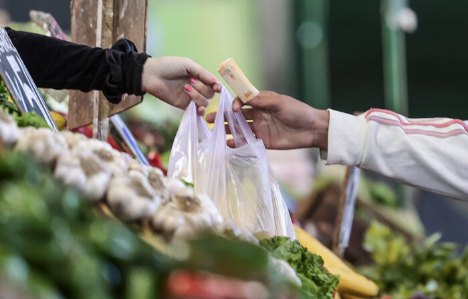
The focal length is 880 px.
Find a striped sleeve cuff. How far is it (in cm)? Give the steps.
Pixel: (345, 139)
Endpoints: (341, 164), (349, 114)
Apparent span = sqrt((349 - 341)^2 + (164 - 114)^2) = 51 px
Actual span ≈ 7.3 cm
Depth = focal length * actual span / apparent span = 880 * 7.3 / 51 = 126.0 cm
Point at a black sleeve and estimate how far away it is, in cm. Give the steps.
Pixel: (81, 64)
Endpoints: (19, 52), (140, 76)
Apparent span = sqrt((140 - 19)^2 + (76 - 52)^2) = 123 px
Actual span ≈ 17.8 cm
Depth = focal length * actual span / apparent span = 880 * 17.8 / 123 = 127.3 cm
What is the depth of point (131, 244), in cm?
76.2
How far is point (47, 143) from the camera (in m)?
0.850
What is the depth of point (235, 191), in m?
1.111
